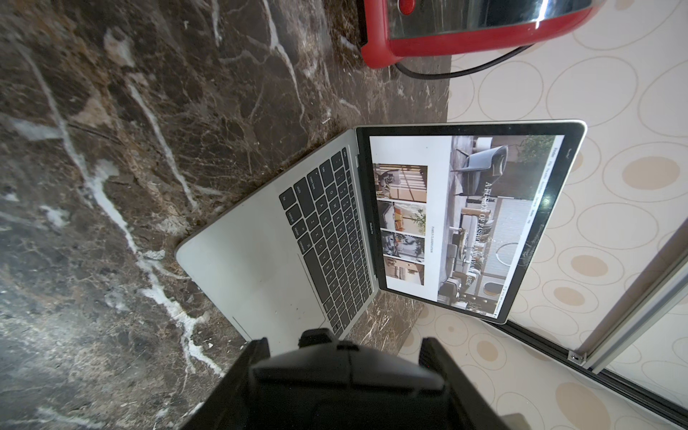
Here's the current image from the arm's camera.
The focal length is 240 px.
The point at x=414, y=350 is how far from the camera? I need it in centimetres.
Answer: From the viewpoint of this photo, the point at x=414, y=350 is 79.8 centimetres away.
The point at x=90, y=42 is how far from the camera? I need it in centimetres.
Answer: From the viewpoint of this photo, the point at x=90, y=42 is 12.2 centimetres away.
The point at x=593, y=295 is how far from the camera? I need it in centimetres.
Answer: From the viewpoint of this photo, the point at x=593, y=295 is 56.1 centimetres away.
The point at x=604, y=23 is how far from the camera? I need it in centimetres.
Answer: From the viewpoint of this photo, the point at x=604, y=23 is 34.2 centimetres away.
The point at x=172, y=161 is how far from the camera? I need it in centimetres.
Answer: From the viewpoint of this photo, the point at x=172, y=161 is 16.3 centimetres away.
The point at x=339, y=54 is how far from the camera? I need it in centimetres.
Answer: From the viewpoint of this photo, the point at x=339, y=54 is 24.4 centimetres away.
